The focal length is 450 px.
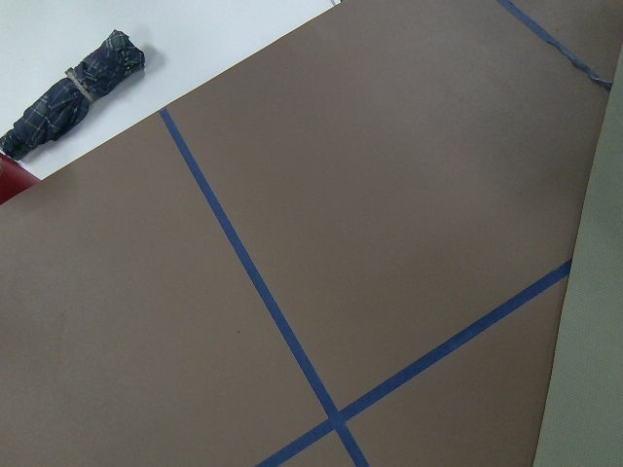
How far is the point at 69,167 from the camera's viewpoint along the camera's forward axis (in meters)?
0.533

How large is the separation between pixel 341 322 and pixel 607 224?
0.845ft

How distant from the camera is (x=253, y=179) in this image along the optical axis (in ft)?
1.595

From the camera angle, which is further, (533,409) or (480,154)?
(480,154)

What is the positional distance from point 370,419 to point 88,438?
0.259m

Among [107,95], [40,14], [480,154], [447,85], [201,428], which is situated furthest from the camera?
[40,14]

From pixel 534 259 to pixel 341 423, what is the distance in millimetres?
226

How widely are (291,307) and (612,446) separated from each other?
0.923 feet

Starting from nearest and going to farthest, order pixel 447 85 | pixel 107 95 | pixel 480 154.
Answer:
pixel 480 154, pixel 447 85, pixel 107 95

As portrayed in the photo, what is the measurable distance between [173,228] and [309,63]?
0.808 ft

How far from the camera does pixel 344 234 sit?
44.7cm

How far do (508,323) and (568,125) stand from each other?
0.214m

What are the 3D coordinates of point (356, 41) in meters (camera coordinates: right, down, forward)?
(0.053, -0.229, 0.532)

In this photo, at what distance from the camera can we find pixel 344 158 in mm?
478

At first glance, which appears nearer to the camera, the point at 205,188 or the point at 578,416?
the point at 578,416

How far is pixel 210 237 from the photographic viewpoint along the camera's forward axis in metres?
0.469

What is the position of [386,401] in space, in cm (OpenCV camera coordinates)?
(6.4, 14.1, 38.5)

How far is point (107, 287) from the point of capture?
1.533 ft

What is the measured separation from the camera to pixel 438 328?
15.76 inches

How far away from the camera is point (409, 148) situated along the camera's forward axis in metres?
0.470

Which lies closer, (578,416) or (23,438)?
(578,416)

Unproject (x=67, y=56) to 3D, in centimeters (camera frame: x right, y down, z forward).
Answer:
(-40.2, -29.5, 74.3)

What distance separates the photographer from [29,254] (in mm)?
497
